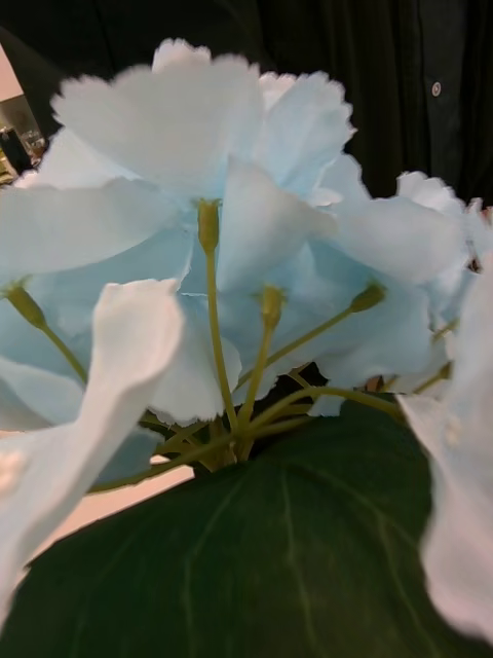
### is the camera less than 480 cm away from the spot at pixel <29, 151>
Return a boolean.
true

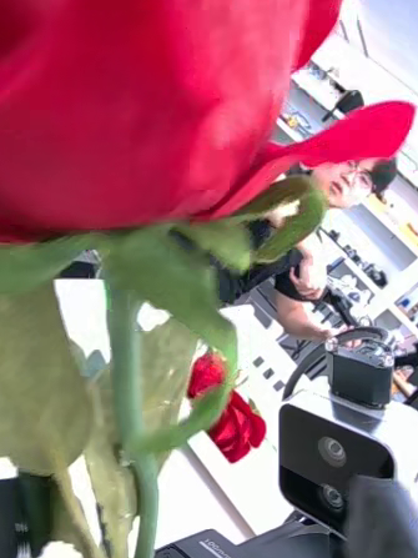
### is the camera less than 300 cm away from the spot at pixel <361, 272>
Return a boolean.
false

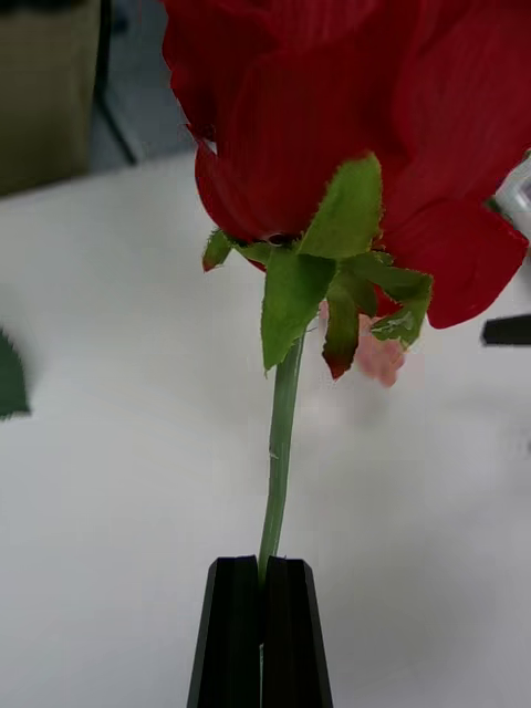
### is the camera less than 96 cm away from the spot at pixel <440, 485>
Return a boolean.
true

